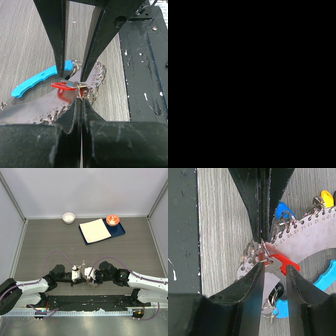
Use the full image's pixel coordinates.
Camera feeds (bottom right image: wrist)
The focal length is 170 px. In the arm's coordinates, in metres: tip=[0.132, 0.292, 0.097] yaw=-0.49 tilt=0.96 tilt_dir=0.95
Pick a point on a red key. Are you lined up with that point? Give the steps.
Red key: pixel (276, 260)
Where the gripper would land, going straight down: (271, 267)
Gap right in the image ≈ 0.004 m
Gap up in the image ≈ 0.007 m
Image right, in the arm's axes = (cos(yaw), sin(yaw)) = (cos(-0.49), sin(-0.49)) = (0.882, -0.471)
Image up, in the arm's axes = (-sin(yaw), cos(yaw)) = (0.471, 0.882)
Move = gap right * image right + gap up * image up = 0.004 * (0.882, -0.471) + 0.007 * (0.471, 0.882) = (0.007, 0.004) m
Goal = tip + move = (0.132, 0.292) + (0.007, 0.004) = (0.139, 0.296) m
Distance to move = sqrt(0.007^2 + 0.004^2) = 0.008 m
Lined up (within 0.02 m)? 0.008 < 0.02, so yes
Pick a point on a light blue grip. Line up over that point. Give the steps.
Light blue grip: pixel (330, 276)
Where the gripper would land, going straight down: (271, 267)
Gap right in the image ≈ 0.091 m
Gap up in the image ≈ -0.015 m
Image right, in the arm's axes = (cos(yaw), sin(yaw)) = (cos(-0.49), sin(-0.49)) = (0.882, -0.471)
Image up, in the arm's axes = (-sin(yaw), cos(yaw)) = (0.471, 0.882)
Move = gap right * image right + gap up * image up = 0.091 * (0.882, -0.471) + (-0.015) * (0.471, 0.882) = (0.073, -0.056) m
Goal = tip + move = (0.132, 0.292) + (0.073, -0.056) = (0.205, 0.236) m
Distance to move = sqrt(0.073^2 + (-0.056)^2) = 0.092 m
Lined up before moving (within 0.02 m)? 0.092 >= 0.02, so no
